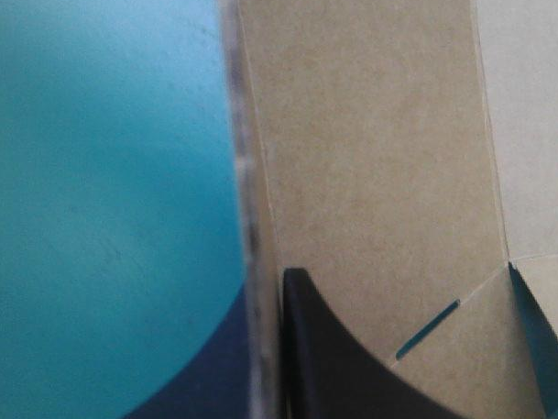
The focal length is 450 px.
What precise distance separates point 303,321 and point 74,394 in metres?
0.358

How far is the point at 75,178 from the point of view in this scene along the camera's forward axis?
0.367 metres

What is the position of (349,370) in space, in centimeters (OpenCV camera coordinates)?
(1.1, 2.5, 7.3)

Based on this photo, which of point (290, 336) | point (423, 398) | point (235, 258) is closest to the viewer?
point (423, 398)

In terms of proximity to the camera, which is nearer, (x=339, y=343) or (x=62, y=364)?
(x=339, y=343)

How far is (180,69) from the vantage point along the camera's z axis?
34.1 centimetres

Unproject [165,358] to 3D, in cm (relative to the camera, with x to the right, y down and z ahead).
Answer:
(-8.7, 11.4, 35.6)

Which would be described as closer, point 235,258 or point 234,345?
point 234,345

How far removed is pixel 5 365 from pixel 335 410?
42.3cm

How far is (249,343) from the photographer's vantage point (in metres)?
0.083

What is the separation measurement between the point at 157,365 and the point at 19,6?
0.315 metres

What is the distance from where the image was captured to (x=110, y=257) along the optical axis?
36.3 cm

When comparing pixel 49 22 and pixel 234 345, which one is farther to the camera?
pixel 49 22

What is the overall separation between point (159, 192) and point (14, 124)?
0.479 ft

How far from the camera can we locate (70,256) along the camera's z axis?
372 millimetres

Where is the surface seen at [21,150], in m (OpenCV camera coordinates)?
(-0.216, -0.049, 0.378)

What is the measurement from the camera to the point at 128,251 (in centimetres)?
35.9

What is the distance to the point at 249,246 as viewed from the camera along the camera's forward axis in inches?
13.16

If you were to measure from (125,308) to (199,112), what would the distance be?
16.5cm

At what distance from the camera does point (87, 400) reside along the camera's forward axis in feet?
1.230

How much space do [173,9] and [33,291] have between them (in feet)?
0.842

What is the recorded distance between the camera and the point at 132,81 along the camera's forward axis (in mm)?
351

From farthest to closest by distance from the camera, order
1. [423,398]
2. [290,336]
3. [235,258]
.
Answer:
[235,258] → [290,336] → [423,398]
